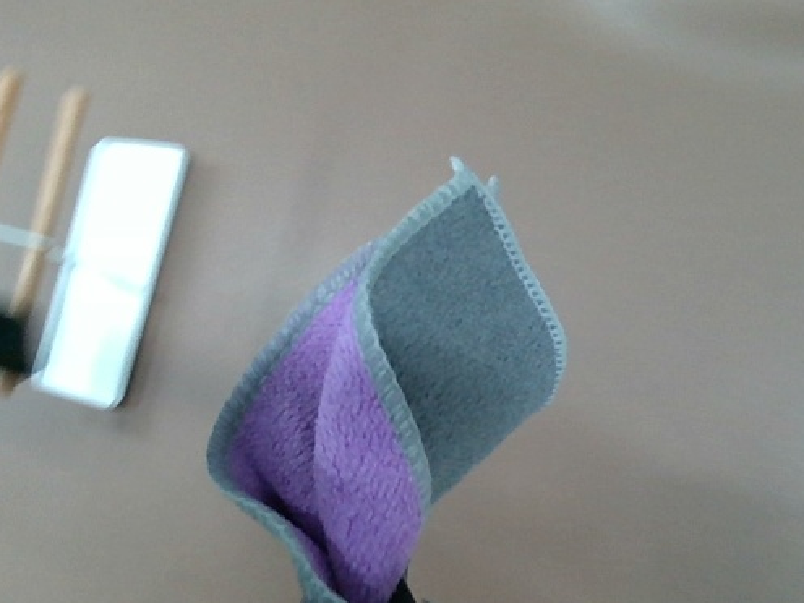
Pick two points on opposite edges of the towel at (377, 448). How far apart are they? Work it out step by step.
True span: about 5.9 cm
Endpoints: (240, 382), (454, 485)
Span in pixels = sqrt((454 - 240)^2 + (485 - 382)^2) = 237 px
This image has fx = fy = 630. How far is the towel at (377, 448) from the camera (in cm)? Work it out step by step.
Depth = focal length * true span / span in pixels = 630 * 5.9 / 237 = 15.7 cm
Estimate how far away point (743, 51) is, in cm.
41.5
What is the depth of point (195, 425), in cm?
51.8
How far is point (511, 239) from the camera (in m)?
0.146
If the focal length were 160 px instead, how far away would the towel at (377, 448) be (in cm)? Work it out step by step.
Depth = focal length * true span / span in pixels = 160 * 5.9 / 237 = 4.0 cm
